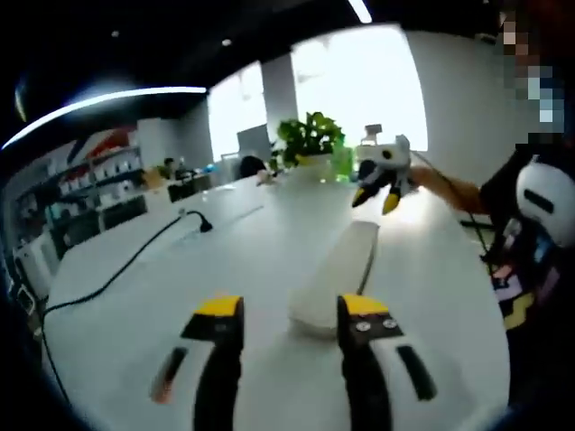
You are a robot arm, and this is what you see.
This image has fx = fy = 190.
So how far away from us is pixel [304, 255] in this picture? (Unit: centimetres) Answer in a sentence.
From the viewpoint of this photo, pixel [304, 255] is 30.5 centimetres away.

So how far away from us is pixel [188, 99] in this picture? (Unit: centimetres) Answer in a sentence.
From the viewpoint of this photo, pixel [188, 99] is 366.8 centimetres away.

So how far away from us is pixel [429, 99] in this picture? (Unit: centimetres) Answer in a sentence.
From the viewpoint of this photo, pixel [429, 99] is 143.4 centimetres away.

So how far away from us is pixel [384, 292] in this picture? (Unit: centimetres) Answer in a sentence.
From the viewpoint of this photo, pixel [384, 292] is 19.4 centimetres away.

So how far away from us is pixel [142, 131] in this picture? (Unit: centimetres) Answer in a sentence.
From the viewpoint of this photo, pixel [142, 131] is 328.7 centimetres away.

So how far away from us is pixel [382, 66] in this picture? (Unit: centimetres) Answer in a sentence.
From the viewpoint of this photo, pixel [382, 66] is 157.5 centimetres away.

